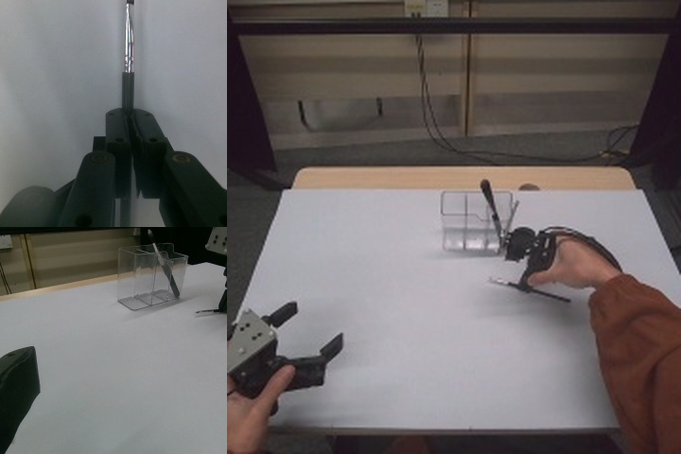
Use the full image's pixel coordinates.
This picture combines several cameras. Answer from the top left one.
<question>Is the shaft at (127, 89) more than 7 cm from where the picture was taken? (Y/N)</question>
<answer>Y</answer>
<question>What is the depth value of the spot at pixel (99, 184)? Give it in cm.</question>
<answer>The camera is 5.6 cm from the spot at pixel (99, 184).</answer>
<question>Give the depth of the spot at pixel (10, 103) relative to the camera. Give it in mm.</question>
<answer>Maybe 109 mm.</answer>
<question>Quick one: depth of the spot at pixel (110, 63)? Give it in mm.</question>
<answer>About 105 mm.</answer>
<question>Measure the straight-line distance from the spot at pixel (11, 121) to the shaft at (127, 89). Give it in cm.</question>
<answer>About 6.5 cm, straight-line.</answer>
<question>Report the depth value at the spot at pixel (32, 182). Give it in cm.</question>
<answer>That's 11.8 cm.</answer>
